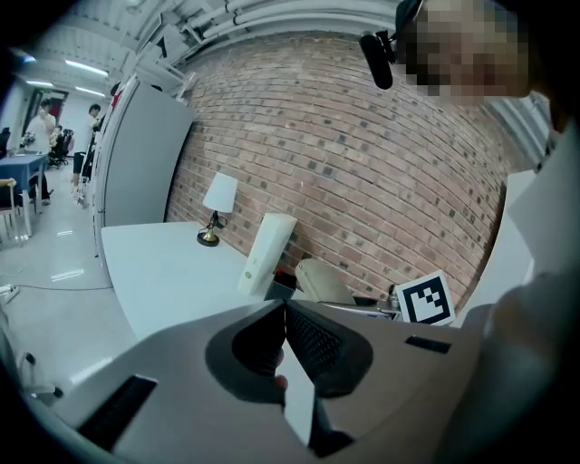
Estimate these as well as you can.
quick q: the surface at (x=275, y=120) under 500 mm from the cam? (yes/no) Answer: no
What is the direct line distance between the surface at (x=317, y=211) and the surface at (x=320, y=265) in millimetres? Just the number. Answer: 429
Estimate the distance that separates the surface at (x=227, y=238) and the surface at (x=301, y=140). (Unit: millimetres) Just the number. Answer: 719
